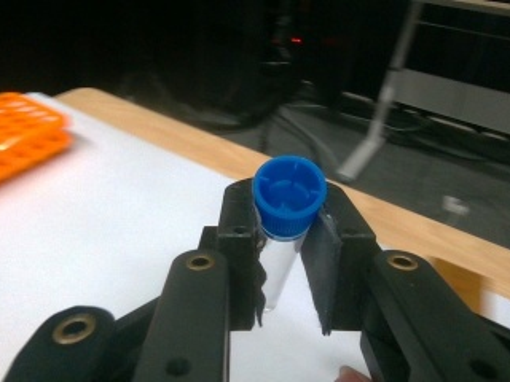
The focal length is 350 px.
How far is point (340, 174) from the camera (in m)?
1.50
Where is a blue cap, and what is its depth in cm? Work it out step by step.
Pixel: (290, 183)
Edges: (281, 156), (300, 235)
Span in the image = sqrt((300 - 281)^2 + (235 - 156)^2) = 81 px
Actual span: about 2.0 cm
Distance = focal length * actual span / span in the image = 350 * 2.0 / 81 = 8.6 cm
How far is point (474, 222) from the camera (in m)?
1.33
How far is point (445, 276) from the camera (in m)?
0.22
